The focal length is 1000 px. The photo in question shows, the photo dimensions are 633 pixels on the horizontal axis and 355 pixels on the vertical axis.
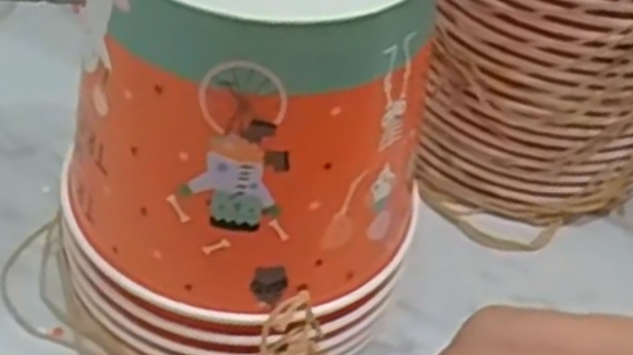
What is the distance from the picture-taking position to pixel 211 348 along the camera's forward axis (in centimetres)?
41.5

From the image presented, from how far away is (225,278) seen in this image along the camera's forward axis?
0.39 meters

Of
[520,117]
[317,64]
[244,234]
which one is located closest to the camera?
[317,64]

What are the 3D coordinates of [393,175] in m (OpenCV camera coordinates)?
(0.031, -0.001, 0.400)

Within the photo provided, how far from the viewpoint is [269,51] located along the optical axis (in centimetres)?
33.5

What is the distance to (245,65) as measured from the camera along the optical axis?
0.34 meters

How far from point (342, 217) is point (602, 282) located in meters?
0.19

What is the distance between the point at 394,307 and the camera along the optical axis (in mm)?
479

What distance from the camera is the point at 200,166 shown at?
1.190 feet

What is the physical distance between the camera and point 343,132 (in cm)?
36.3

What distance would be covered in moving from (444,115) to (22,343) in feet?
0.78

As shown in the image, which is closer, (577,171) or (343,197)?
(343,197)

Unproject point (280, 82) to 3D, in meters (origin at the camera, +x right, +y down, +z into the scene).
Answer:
(-0.013, -0.032, 0.341)

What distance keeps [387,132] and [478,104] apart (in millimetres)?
137

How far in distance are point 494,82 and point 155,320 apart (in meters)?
0.20

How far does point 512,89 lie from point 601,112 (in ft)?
0.14

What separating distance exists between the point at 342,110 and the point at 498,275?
18.2 centimetres

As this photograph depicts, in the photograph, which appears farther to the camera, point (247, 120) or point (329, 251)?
point (329, 251)

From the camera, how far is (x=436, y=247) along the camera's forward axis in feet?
1.67

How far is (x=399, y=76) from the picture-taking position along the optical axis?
0.37 metres

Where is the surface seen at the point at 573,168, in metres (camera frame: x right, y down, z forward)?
(0.131, -0.005, 0.515)

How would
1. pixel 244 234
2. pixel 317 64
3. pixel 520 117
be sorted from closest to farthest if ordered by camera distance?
pixel 317 64, pixel 244 234, pixel 520 117
